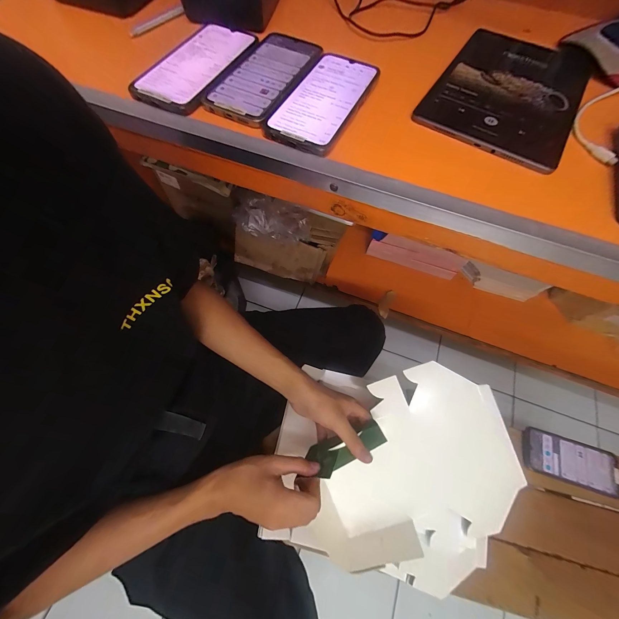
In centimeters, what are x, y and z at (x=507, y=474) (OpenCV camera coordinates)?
(30.7, 25.6, 41.4)

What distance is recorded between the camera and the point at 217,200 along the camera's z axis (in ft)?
2.26

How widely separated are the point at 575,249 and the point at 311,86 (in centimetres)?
32.7

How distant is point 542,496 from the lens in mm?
501

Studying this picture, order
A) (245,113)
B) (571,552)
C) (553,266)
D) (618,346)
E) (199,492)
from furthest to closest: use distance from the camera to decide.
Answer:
(618,346), (571,552), (199,492), (245,113), (553,266)

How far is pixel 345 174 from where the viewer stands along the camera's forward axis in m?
0.27

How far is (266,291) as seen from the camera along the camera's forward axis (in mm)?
1189

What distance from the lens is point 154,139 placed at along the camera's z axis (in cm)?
31.2

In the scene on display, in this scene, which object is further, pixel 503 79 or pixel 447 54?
pixel 447 54

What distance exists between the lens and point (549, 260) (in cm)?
26.3

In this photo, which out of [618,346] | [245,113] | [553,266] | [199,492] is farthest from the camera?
[618,346]

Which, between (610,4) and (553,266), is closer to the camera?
(553,266)

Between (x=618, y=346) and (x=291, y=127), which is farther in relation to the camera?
(x=618, y=346)

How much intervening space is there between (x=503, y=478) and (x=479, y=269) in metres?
0.60

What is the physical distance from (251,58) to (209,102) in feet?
0.31

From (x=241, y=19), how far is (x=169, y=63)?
14.4cm

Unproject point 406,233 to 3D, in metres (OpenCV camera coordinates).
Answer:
(0.109, -0.085, 0.300)

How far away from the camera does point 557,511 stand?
494 millimetres

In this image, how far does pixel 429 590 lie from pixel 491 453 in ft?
0.77

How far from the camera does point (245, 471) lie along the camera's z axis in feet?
1.10

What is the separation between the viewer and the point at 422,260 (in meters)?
0.85

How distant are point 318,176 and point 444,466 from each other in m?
0.48

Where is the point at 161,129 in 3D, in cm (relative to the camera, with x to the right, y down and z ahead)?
(-16.4, -20.0, 29.6)
